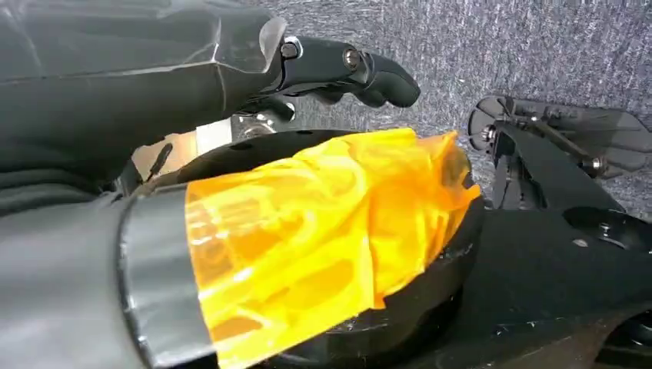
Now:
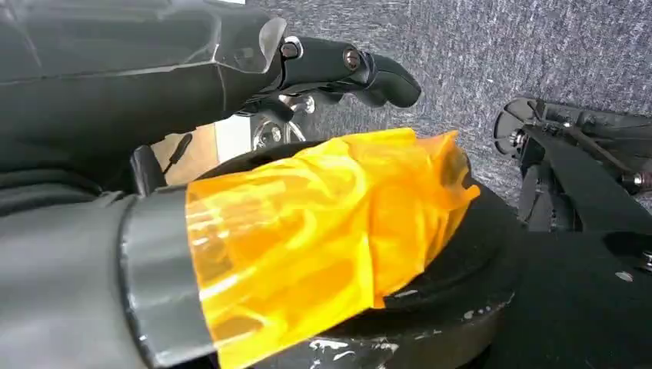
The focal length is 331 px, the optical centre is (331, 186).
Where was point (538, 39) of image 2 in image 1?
[503, 40]
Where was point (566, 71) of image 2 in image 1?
[530, 69]
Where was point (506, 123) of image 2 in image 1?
[478, 120]
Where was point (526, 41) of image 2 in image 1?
[492, 42]
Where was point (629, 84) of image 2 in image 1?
[587, 79]
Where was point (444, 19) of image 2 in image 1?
[416, 24]
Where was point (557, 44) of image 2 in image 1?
[520, 44]
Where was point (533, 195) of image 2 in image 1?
[504, 183]
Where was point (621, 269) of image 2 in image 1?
[578, 237]
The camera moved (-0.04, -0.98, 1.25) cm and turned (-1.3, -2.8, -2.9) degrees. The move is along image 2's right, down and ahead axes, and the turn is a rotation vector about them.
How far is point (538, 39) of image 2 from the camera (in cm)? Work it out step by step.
Match in image 1: (503, 40)
Lens distortion: small
Without the rotation = (503, 40) rotated by (1.3, 2.8, 2.9) degrees = (534, 36)
Disparity in x = 534 - 538 = -4 px, too small to triangulate
Estimated depth ≈ 57.2 cm
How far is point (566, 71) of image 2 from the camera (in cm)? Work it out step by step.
Match in image 1: (530, 69)
Lens distortion: small
Without the rotation = (530, 69) rotated by (1.3, 2.8, 2.9) degrees = (561, 68)
Disparity in x = 561 - 566 = -5 px, too small to triangulate
Estimated depth ≈ 55.8 cm
